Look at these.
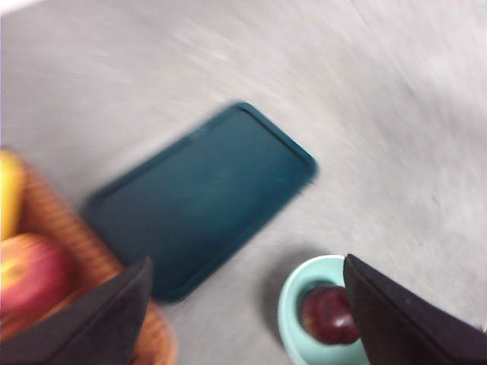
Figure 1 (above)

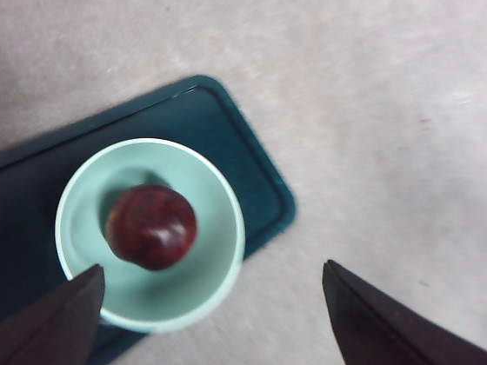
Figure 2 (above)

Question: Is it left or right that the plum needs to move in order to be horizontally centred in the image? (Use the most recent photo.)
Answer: right

